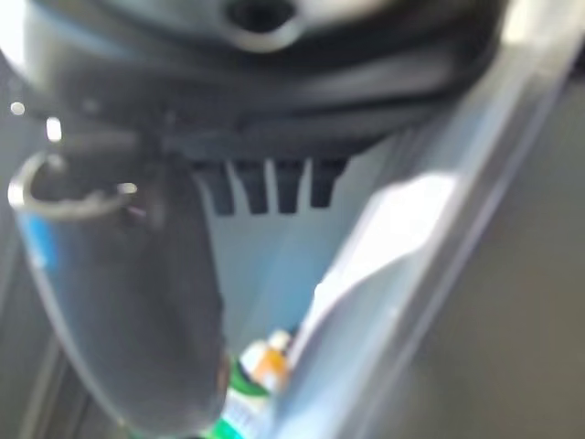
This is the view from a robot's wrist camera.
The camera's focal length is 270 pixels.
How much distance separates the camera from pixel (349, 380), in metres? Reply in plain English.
0.064 m, roughly.
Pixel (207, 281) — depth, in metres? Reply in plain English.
I'd estimate 0.064 m.
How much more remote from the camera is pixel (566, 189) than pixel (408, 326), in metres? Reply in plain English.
by 0.035 m
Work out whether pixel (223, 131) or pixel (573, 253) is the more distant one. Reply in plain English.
Pixel (573, 253) is further.
